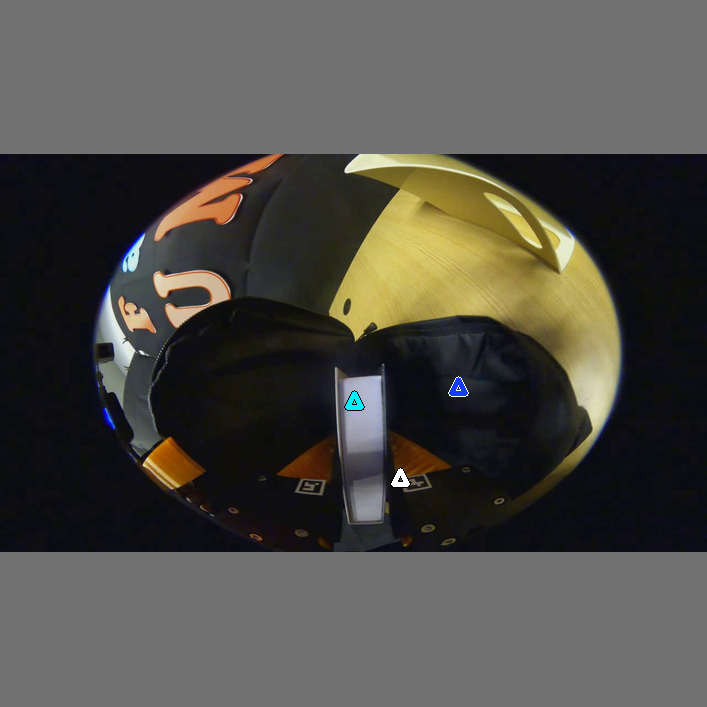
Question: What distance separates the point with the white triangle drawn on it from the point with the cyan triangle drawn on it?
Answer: 0.071 meters

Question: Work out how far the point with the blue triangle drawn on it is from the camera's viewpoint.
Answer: 0.153 meters

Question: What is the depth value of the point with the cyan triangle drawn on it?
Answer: 0.126 meters

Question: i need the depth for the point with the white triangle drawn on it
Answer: 0.068 meters

